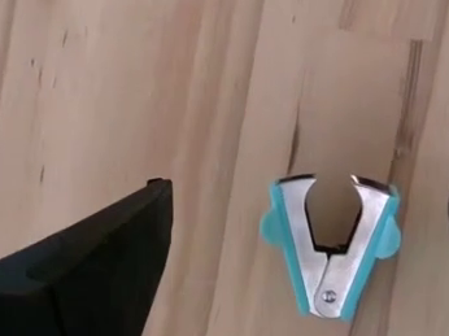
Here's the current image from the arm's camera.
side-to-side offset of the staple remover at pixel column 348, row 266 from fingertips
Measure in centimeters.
Right by 1.4cm
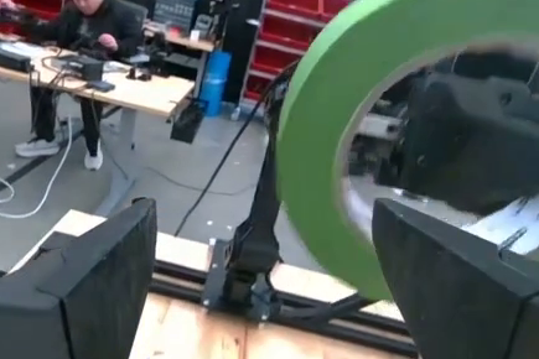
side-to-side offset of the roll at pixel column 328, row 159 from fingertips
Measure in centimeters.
Right by 2.1cm
